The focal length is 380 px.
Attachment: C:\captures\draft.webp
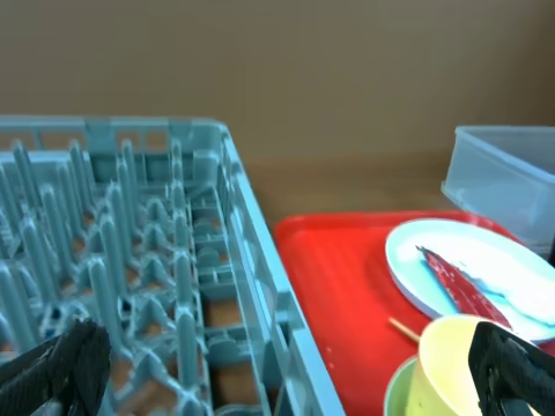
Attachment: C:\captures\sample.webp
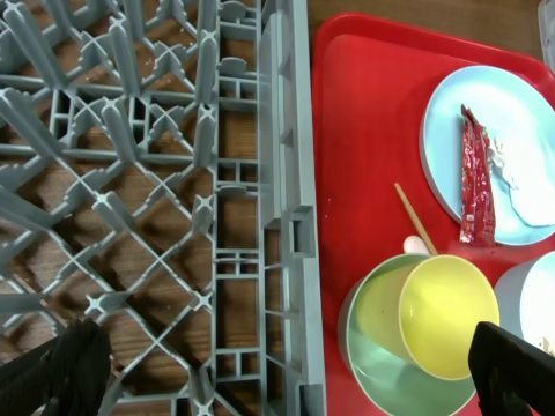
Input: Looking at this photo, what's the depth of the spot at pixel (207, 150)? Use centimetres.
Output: About 25.8 centimetres
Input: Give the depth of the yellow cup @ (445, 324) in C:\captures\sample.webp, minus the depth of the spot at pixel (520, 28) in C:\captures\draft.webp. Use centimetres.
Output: -42.2 centimetres
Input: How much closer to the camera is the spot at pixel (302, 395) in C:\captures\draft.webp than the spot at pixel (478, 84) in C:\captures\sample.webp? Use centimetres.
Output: 19.8 centimetres
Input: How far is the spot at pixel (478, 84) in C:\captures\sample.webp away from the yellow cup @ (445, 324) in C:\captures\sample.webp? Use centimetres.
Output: About 26.4 centimetres
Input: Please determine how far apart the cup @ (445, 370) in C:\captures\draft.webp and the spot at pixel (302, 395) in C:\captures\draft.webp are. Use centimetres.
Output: About 8.6 centimetres
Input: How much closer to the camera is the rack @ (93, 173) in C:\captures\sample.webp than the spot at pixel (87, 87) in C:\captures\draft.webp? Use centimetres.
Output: 27.1 centimetres
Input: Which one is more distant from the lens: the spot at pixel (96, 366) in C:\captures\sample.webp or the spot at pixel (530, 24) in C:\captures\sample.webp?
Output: The spot at pixel (530, 24) in C:\captures\sample.webp
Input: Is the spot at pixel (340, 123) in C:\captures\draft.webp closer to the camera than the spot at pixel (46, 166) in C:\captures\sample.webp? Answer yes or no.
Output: No
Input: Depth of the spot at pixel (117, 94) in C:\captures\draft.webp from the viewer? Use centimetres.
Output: About 54.1 centimetres
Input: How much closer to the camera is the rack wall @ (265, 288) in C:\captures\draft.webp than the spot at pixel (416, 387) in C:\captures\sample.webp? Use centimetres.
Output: 4.1 centimetres
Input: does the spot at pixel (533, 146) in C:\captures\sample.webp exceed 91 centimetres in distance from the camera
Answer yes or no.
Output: No
